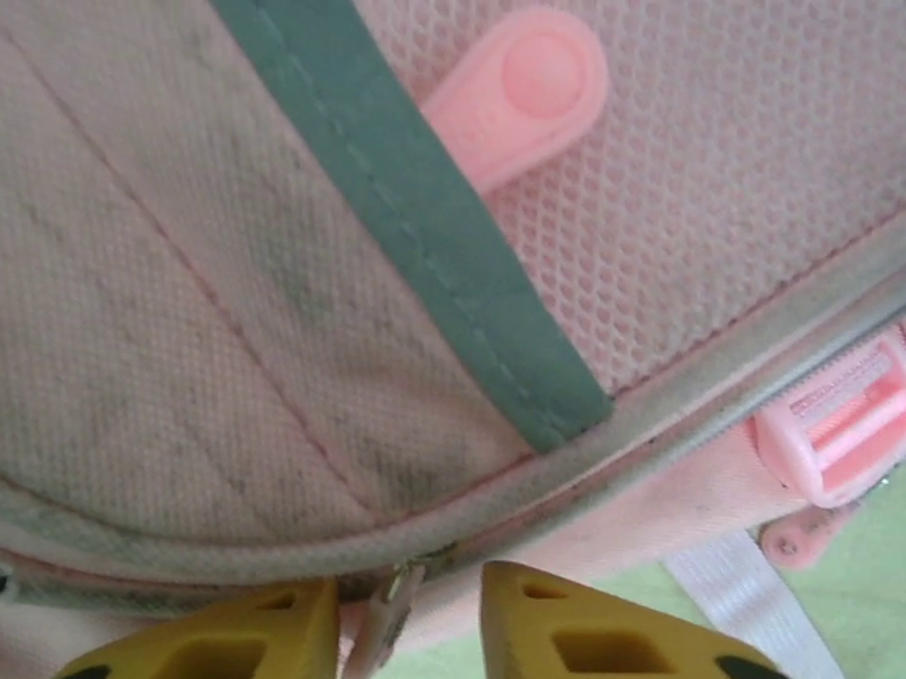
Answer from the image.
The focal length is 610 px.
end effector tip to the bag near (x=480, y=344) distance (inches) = 1.7
